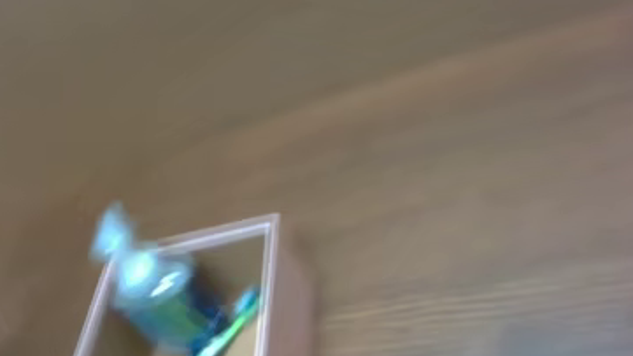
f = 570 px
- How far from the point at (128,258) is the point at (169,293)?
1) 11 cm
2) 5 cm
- 2
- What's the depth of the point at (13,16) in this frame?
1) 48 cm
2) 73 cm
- 2
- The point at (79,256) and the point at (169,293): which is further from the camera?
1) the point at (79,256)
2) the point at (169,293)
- 1
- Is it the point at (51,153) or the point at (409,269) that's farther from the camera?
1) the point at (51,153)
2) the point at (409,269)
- 1
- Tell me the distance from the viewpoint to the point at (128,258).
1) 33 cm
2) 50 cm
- 2
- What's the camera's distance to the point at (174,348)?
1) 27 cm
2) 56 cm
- 2
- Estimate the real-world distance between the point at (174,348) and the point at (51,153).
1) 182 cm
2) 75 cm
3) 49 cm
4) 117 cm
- 3
